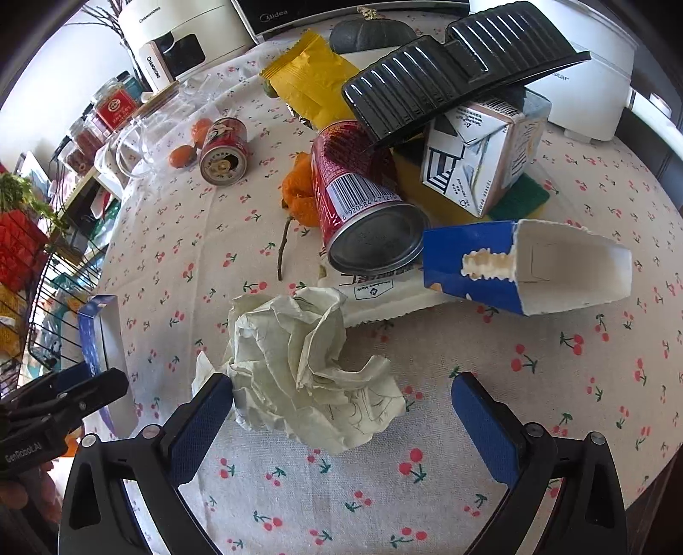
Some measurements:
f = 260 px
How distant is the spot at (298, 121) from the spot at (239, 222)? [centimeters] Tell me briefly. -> 15.4 cm
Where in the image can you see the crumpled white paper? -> (307, 367)
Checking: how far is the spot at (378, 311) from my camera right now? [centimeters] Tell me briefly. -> It's roughly 12.5 cm from the lens.
